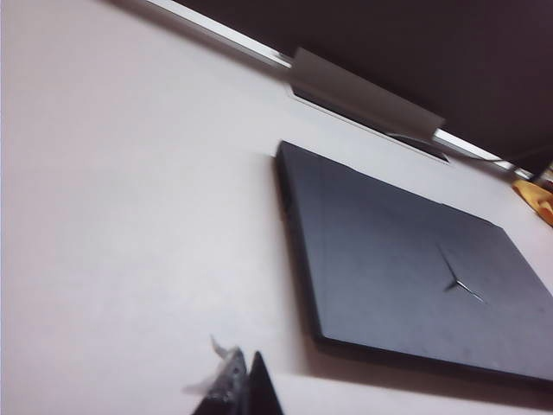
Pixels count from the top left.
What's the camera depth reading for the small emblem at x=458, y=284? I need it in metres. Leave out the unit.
0.400
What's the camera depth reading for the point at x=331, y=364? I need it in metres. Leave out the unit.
0.277
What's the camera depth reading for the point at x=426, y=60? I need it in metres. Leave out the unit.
0.789
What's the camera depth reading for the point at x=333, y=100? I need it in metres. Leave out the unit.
0.758
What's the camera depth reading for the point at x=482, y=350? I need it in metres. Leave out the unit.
0.335
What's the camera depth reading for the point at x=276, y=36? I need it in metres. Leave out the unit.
0.718
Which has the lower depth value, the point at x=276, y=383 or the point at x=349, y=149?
point at x=276, y=383
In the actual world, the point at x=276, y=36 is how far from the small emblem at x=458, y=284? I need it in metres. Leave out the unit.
0.538
